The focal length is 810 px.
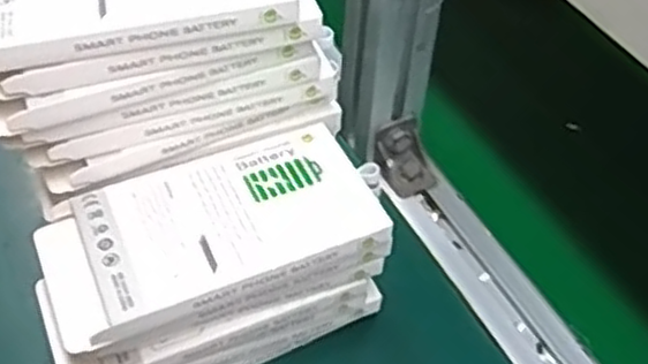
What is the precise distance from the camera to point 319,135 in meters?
0.414

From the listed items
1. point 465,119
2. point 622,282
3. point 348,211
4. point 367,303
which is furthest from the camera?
point 465,119

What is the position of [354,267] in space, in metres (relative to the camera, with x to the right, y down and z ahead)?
(0.015, 0.041, 0.392)

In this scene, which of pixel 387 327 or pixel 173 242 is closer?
pixel 173 242

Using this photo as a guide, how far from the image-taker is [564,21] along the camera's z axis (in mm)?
681

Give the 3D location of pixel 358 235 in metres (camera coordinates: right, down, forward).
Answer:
(0.015, 0.024, 0.369)

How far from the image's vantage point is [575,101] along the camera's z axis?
685mm

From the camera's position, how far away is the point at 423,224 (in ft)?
1.649

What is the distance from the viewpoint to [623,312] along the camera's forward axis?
642mm

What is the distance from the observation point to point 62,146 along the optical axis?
36.9 cm

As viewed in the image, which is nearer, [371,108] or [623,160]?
[371,108]

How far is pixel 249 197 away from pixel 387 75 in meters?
0.142

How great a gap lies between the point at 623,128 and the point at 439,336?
0.306 metres

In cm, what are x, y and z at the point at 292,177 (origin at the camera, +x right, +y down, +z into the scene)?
(-1.5, -0.2, 39.2)

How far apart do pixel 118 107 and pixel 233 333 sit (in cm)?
12.0

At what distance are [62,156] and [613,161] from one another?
46.3 cm

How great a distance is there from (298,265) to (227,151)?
7.5 cm

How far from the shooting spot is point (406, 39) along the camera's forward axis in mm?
467

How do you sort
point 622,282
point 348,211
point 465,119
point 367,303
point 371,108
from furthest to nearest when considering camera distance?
point 465,119 > point 622,282 > point 371,108 > point 367,303 > point 348,211

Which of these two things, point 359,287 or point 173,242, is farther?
point 359,287

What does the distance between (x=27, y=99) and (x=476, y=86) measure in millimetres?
462

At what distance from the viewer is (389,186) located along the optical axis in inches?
20.17

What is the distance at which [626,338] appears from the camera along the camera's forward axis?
634 millimetres
